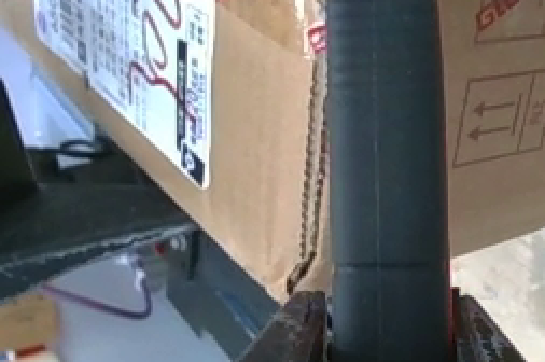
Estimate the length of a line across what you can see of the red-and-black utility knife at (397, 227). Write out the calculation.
Real size ≈ 1.5 cm
Opposite edges: (332, 229), (446, 227)
Size in the image = √((446 - 332)² + (229 - 227)²) = 114 px
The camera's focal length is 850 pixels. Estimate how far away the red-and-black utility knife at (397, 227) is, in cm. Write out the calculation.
Distance from the camera = focal length × real size / size in the image = 850 × 1.5 / 114 = 11.2 cm
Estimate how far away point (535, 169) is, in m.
0.217
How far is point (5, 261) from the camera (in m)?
0.230
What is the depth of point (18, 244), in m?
0.236
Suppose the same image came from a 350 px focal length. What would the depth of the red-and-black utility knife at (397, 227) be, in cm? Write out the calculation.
Distance from the camera = focal length × real size / size in the image = 350 × 1.5 / 114 = 4.6 cm
